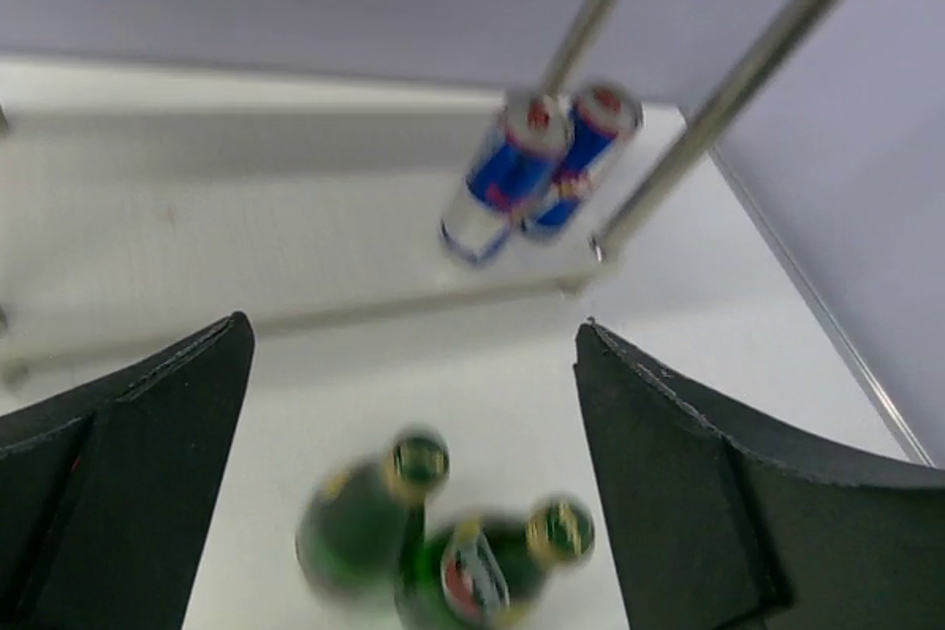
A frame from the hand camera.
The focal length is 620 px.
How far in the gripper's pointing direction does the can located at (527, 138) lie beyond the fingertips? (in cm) 23.4
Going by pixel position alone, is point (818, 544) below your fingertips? Yes
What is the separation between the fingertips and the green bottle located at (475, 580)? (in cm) 20.8
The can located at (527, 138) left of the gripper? No
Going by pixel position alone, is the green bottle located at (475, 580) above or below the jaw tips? Below
